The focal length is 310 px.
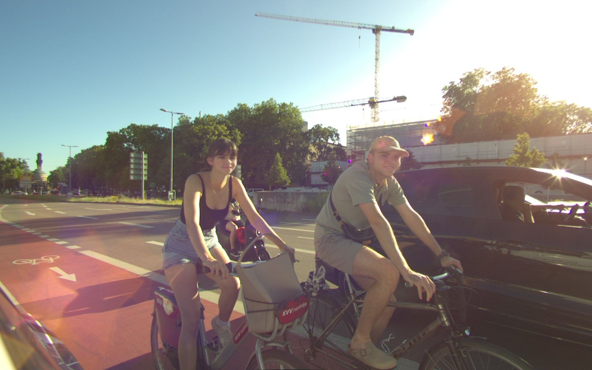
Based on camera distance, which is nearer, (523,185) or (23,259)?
(523,185)

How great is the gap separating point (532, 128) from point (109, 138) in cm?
8944

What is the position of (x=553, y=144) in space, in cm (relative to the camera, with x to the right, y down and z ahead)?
(3269, -478, 3842)

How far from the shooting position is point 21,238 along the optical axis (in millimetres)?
9744

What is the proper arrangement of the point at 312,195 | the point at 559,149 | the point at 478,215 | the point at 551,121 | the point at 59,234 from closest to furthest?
the point at 312,195
the point at 478,215
the point at 59,234
the point at 559,149
the point at 551,121

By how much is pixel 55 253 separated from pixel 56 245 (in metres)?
1.47

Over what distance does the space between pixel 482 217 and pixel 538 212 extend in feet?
3.12

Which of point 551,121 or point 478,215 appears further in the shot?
point 551,121

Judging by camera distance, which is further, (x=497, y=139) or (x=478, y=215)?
(x=497, y=139)

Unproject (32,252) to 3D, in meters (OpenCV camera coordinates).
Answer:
(-6.28, 1.63, 7.45)

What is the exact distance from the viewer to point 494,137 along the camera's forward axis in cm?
4770

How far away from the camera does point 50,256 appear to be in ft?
22.7

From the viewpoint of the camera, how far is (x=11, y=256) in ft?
22.9

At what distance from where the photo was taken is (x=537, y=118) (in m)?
45.6

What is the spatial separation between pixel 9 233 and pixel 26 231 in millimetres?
541

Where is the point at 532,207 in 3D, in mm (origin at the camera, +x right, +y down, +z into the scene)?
(2562, 238, 3272)

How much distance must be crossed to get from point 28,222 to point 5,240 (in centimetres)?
688

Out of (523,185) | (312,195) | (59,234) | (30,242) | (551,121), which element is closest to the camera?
(312,195)

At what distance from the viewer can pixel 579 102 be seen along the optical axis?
2140 inches

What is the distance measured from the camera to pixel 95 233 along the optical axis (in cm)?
1049

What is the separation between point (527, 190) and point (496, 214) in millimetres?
1018

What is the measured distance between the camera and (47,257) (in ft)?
22.7

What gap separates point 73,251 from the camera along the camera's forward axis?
761cm
